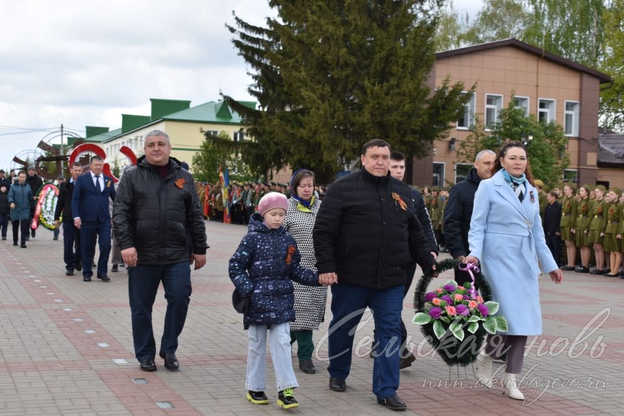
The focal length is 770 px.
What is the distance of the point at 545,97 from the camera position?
1444 inches

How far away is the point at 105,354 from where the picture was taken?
7254 millimetres

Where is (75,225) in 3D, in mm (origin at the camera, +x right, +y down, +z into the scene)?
(-4070, 307, 13266)

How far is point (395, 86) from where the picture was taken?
89.0 feet

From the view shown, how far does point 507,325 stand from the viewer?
609 cm

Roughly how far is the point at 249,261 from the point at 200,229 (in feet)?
4.36

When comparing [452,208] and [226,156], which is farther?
[226,156]

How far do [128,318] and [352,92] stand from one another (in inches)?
804

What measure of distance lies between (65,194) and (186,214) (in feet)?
27.6

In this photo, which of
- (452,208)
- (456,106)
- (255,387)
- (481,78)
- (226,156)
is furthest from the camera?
(226,156)

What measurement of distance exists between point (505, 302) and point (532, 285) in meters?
0.26

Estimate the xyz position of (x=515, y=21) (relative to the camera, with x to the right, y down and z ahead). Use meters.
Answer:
(13.93, -12.73, 52.78)

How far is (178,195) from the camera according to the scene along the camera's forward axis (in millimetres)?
6770

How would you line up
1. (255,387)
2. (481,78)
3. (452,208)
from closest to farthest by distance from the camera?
(255,387), (452,208), (481,78)

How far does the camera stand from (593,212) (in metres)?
18.0

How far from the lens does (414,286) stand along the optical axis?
13266mm

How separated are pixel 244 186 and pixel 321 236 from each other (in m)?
30.7

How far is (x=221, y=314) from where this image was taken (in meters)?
9.88

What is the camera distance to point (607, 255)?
18500 mm

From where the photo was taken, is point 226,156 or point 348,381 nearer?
point 348,381

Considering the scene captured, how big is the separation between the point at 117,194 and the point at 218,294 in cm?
538

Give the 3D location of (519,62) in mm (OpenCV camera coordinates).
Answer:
(9700, -6807, 36188)
